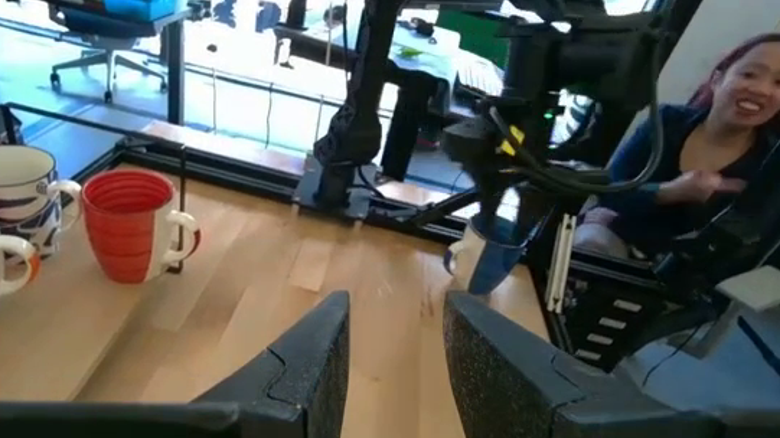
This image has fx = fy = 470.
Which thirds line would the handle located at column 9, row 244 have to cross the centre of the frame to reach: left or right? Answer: right
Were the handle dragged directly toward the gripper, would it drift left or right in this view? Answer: right
